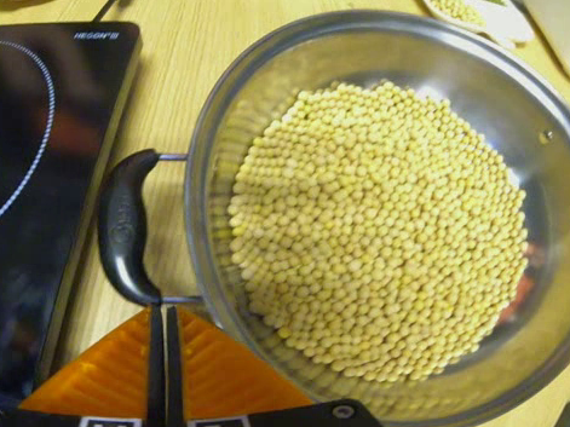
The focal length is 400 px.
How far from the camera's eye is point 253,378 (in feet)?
0.35

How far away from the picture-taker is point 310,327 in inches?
8.05

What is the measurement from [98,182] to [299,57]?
0.491ft

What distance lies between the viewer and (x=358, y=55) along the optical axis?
0.824 feet

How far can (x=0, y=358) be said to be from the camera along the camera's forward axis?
13.0 cm

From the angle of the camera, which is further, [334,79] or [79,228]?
[334,79]

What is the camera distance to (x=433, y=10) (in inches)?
13.05

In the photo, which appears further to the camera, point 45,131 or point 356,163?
point 356,163

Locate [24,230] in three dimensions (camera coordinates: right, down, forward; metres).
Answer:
(-0.121, 0.014, 0.155)

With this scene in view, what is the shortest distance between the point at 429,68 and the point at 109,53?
0.23 m

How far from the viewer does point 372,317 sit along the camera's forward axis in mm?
212

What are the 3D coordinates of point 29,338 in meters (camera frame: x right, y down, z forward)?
(-0.105, 0.070, 0.138)

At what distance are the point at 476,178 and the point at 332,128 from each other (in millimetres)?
117

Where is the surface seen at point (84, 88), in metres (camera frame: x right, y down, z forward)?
(-0.114, -0.081, 0.191)

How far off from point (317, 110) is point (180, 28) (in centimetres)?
15.4

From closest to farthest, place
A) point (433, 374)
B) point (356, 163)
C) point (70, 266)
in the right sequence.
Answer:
point (70, 266), point (433, 374), point (356, 163)

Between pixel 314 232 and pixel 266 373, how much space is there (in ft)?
0.41

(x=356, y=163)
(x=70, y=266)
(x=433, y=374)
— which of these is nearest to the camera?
(x=70, y=266)

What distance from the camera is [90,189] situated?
17.4 cm

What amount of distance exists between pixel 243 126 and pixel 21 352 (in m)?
0.18

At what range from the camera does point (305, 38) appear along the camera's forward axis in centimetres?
21.8

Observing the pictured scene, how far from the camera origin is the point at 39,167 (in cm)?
16.8

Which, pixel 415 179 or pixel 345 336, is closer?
pixel 345 336
